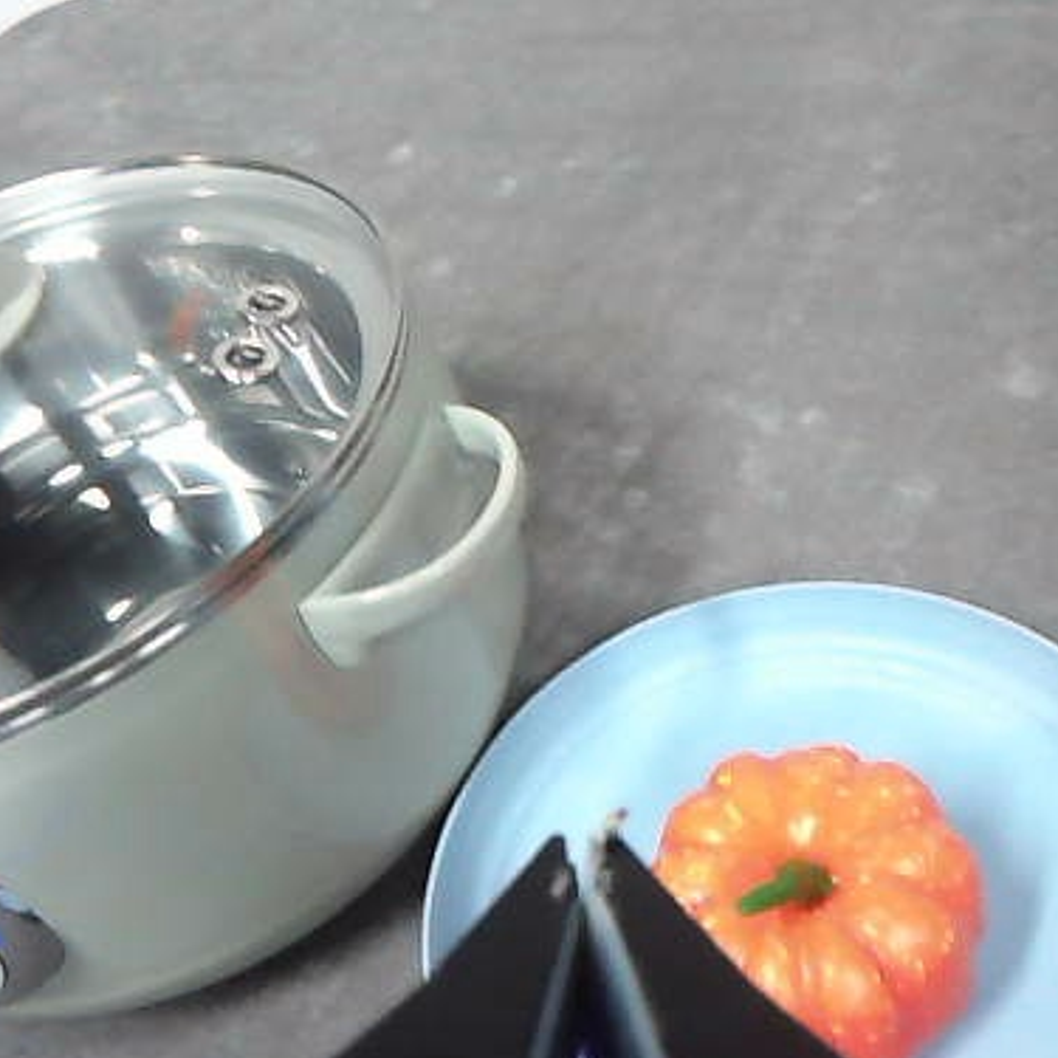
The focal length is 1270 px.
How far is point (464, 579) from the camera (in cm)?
29.2
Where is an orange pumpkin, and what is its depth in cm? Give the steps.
Position in the image: (822, 864)
Endpoints: (723, 762), (960, 1012)
Size in the image = sqrt((960 - 723)^2 + (1012 - 762)^2) = 344 px
Actual size: about 7.8 cm
Depth = focal length * actual size / size in the image = 1270 * 7.8 / 344 = 28.8 cm
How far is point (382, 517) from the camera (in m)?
0.309
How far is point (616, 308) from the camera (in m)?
0.539
